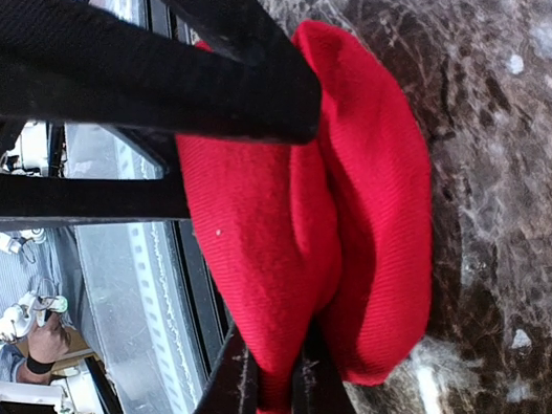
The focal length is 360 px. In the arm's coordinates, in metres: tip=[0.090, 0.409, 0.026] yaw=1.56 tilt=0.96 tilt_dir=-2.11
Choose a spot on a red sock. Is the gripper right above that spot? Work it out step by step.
Red sock: pixel (314, 230)
Where the gripper would land: (326, 314)
Error right in the image: about 0.009 m (as if seen from straight overhead; perspective puts the point's pixel left of the landing spot)
Error up in the image: about 0.027 m
Image right, in the arm's axes = (cos(yaw), sin(yaw)) = (cos(1.56), sin(1.56)) = (0.011, 1.000)
Image up, in the arm's axes = (-sin(yaw), cos(yaw)) = (-1.000, 0.011)
Move = error right * image right + error up * image up = 0.009 * (0.011, 1.000) + 0.027 * (-1.000, 0.011) = (-0.027, 0.009) m
Goal = tip + move = (0.090, 0.409) + (-0.027, 0.009) = (0.063, 0.418) m
Distance to move = sqrt((-0.027)^2 + 0.009^2) = 0.028 m
Lined up (within 0.02 m)? 0.028 >= 0.02, so no
